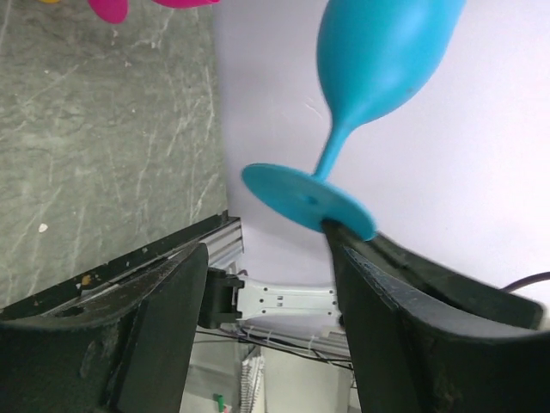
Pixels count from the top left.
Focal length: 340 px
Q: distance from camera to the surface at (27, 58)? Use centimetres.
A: roughly 36.6 cm
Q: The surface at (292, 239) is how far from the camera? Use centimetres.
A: roughly 79.4 cm
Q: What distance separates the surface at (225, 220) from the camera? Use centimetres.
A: roughly 80.1 cm
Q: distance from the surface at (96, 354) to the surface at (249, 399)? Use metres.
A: roughly 0.939 m
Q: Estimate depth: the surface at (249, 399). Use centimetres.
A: roughly 87.4 cm
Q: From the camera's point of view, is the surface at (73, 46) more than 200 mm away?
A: yes
